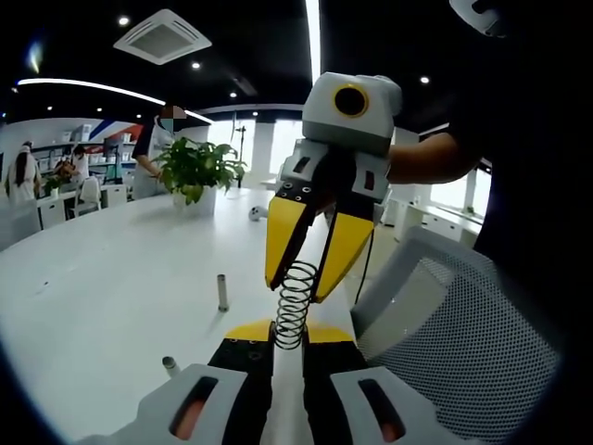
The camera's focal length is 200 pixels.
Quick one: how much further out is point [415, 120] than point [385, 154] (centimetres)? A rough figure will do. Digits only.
355
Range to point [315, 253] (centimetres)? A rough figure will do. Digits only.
50
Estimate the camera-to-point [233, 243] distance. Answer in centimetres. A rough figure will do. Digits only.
51
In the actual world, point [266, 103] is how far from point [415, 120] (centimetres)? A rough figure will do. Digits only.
393
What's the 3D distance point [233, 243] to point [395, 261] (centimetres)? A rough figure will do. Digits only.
40
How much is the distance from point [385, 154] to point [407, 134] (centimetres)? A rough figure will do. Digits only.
582
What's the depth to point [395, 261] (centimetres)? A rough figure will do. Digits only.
26
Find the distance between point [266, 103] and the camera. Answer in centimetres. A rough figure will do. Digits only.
440
